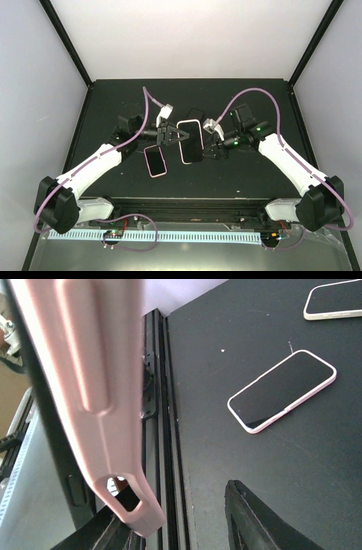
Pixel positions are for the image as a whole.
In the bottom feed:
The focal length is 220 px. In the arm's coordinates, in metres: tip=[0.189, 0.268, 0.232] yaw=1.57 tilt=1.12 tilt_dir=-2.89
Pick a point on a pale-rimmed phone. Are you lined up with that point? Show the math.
Pale-rimmed phone: at (333, 302)
Spot straight below the gripper: (185, 492)
Error right in the picture ≈ 0.182 m
Error up in the picture ≈ 0.346 m
Picture right, in the arm's axes = (cos(yaw), sin(yaw)) = (cos(1.57), sin(1.57)) = (0.001, 1.000)
Picture up, in the arm's axes = (-sin(yaw), cos(yaw)) = (-1.000, 0.001)
Move = error right * picture right + error up * picture up = 0.182 * (0.001, 1.000) + 0.346 * (-1.000, 0.001) = (-0.346, 0.182) m
New position = tip + move = (0.189, 0.268) + (-0.346, 0.182) = (-0.157, 0.450) m
Distance to move = sqrt((-0.346)^2 + 0.182^2) = 0.391 m
Lined up (within 0.02 m)? 0.391 >= 0.02, so no
